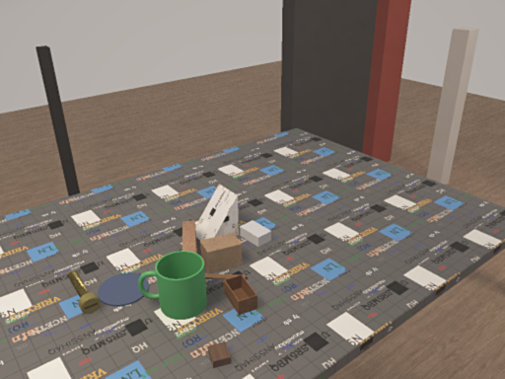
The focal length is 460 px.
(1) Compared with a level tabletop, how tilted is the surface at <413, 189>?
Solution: 0°.
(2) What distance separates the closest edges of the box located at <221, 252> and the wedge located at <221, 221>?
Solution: 4.8 centimeters.
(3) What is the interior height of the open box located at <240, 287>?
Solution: 3.2 centimeters.
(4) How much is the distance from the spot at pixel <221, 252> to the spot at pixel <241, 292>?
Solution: 9.9 centimeters.
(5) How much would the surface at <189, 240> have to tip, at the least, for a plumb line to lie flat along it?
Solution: 88°.
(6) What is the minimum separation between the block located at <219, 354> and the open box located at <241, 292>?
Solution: 8.5 centimeters.
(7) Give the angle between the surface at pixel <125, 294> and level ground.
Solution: 0°.
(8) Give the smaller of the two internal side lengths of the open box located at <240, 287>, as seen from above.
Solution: 3.6 centimeters.
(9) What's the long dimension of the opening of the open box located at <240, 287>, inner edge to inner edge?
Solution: 6.8 centimeters.
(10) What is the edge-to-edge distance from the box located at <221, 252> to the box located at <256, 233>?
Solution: 5.8 centimeters.
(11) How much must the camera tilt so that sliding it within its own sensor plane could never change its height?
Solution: 63°.
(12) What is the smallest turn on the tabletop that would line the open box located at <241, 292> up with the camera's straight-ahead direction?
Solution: 25°.
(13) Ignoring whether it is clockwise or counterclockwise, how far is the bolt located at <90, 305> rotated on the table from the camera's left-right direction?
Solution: 55°.
